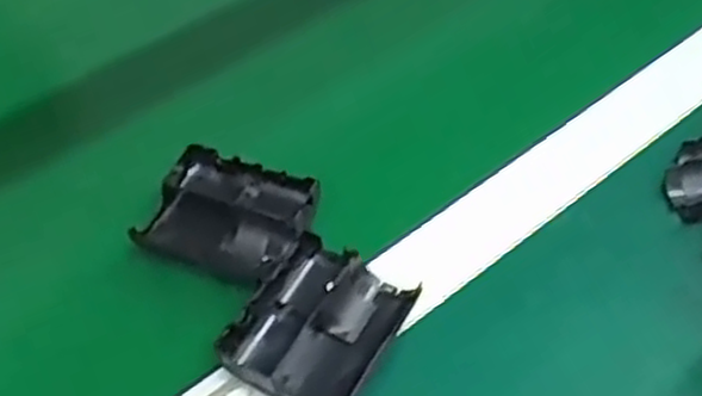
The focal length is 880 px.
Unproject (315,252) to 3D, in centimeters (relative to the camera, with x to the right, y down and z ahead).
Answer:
(-1.8, 2.7, 43.1)

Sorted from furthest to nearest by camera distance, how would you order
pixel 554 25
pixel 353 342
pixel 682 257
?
pixel 554 25
pixel 682 257
pixel 353 342

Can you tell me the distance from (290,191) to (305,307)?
0.078 metres

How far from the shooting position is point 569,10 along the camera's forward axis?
76.7 cm

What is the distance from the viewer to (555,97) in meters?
0.814

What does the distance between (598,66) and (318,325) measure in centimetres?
46.6

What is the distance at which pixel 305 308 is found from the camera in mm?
406

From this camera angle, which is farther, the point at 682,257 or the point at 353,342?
the point at 682,257

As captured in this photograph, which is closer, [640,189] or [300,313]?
[300,313]

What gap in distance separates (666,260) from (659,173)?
0.053m

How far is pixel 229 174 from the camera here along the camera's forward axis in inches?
18.46

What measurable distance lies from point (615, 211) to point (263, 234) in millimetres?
184

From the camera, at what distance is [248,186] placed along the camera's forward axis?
467 mm

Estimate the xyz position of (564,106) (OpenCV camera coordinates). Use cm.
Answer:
(19.8, -8.5, 81.2)

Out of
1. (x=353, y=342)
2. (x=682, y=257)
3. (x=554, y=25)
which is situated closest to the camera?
(x=353, y=342)

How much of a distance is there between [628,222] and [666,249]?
0.023 meters

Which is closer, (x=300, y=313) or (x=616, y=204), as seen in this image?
(x=300, y=313)

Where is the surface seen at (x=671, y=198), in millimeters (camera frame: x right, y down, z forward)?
(172, 0, 471)

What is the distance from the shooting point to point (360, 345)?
1.333 feet

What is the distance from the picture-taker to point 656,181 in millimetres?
471

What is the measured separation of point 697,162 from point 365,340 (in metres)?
0.212

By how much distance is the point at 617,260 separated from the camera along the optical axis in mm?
446

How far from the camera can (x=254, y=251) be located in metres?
0.447
